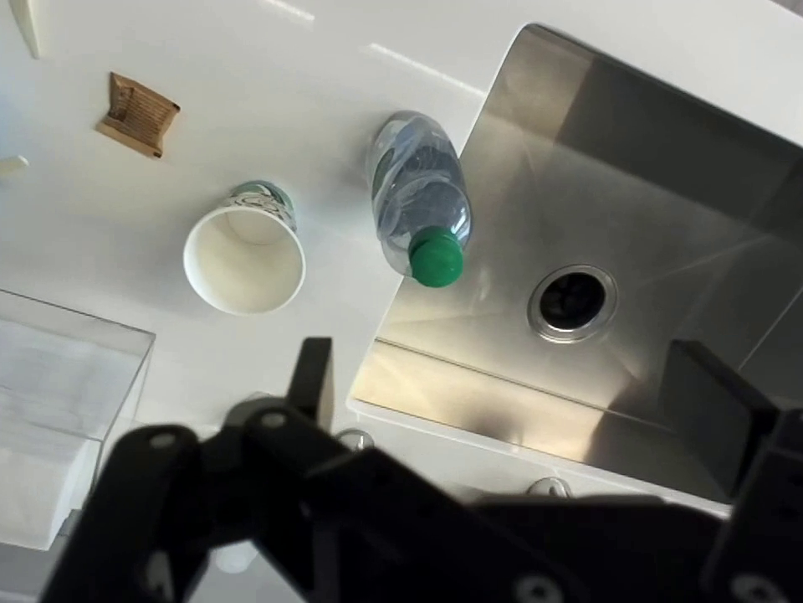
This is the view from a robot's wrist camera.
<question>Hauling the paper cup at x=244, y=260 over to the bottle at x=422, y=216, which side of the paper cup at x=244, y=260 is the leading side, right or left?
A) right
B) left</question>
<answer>A</answer>
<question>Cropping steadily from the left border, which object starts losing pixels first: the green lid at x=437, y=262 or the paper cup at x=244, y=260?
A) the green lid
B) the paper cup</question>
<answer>B</answer>
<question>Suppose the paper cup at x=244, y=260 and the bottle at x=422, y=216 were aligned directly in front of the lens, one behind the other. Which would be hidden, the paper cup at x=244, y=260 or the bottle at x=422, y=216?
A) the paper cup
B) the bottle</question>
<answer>A</answer>
